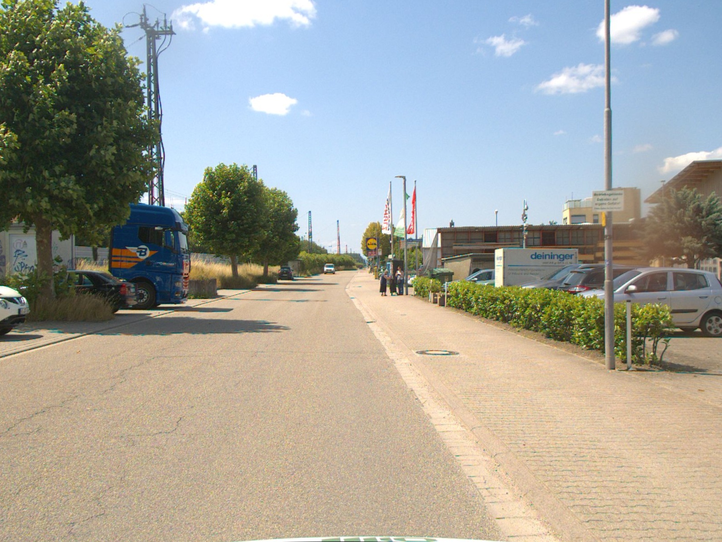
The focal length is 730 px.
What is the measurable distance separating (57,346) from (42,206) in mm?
5701

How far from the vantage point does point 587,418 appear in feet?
24.4

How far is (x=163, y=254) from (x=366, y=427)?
21.2 m

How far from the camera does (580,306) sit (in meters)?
13.8

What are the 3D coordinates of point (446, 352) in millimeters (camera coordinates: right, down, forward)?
(1538, 1401, 13274)

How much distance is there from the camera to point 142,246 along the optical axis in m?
26.9

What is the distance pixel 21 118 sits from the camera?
1914 centimetres

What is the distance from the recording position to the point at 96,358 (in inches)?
488

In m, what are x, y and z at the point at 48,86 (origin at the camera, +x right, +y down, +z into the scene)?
(-8.06, -4.52, 18.54)

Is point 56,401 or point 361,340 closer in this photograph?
point 56,401

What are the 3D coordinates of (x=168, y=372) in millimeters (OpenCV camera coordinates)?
(-2838, 1431, 10668)

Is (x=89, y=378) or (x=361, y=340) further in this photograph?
(x=361, y=340)

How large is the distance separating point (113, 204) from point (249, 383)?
12.8 metres

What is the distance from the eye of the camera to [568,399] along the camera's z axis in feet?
28.0

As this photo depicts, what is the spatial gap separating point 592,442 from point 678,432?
0.94 meters

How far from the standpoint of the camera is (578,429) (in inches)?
274

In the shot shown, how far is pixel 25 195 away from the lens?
18.9 m

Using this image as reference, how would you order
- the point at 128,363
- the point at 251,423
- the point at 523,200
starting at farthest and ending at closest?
the point at 523,200
the point at 128,363
the point at 251,423

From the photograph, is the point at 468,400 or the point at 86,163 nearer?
the point at 468,400

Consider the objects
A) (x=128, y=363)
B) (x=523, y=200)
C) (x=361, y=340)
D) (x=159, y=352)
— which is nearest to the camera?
(x=128, y=363)

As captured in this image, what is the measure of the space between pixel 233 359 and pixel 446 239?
6317cm

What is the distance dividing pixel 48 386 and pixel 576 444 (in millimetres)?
6722

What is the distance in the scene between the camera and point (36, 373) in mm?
10639
